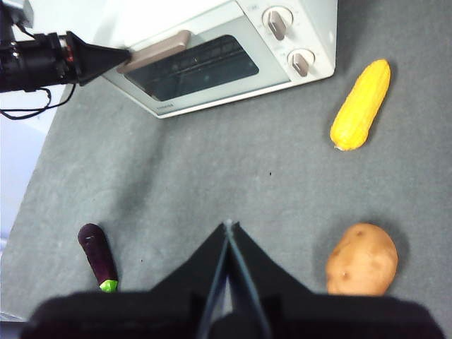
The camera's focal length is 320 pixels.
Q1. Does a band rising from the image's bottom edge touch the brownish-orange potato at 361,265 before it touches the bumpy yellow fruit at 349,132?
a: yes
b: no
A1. a

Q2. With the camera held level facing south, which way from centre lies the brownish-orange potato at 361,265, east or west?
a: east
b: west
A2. b

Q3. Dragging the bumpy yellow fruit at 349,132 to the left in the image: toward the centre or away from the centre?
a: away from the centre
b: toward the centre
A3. b

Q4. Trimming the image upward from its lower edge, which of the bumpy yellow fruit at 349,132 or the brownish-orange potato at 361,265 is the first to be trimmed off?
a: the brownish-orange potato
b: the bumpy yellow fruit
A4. a

